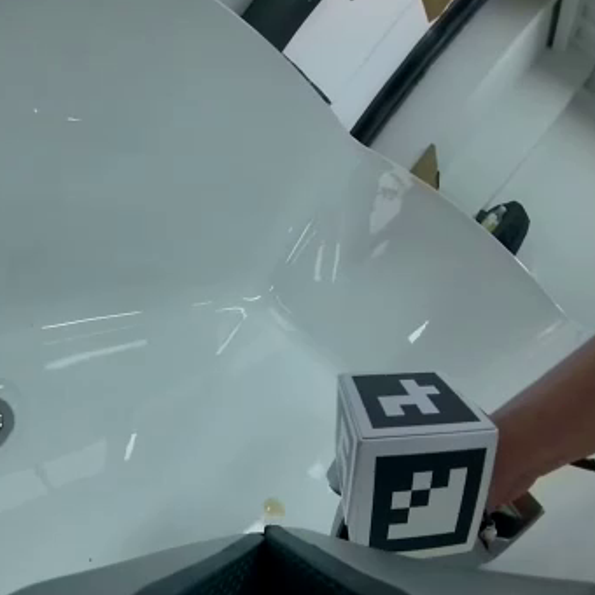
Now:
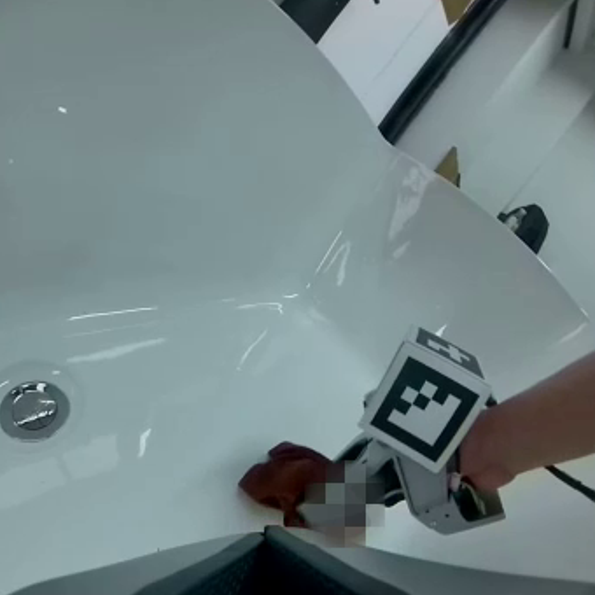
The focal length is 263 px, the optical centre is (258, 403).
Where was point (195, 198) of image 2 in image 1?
[145, 206]
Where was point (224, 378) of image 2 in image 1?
[177, 388]
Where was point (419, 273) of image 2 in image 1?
[392, 275]
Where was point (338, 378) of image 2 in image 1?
[304, 385]
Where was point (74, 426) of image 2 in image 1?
[20, 438]
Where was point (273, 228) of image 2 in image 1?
[236, 232]
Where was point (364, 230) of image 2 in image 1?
[336, 231]
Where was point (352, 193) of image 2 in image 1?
[323, 193]
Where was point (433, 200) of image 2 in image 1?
[410, 200]
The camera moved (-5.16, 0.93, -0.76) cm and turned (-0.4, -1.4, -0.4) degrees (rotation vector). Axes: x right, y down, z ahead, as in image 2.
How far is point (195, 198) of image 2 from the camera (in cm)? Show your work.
In image 1: (145, 206)
Lens distortion: too large to triangulate
Depth ≈ 27.7 cm
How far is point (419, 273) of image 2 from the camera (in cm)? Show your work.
In image 1: (392, 275)
Lens distortion: too large to triangulate
Depth ≈ 47.8 cm
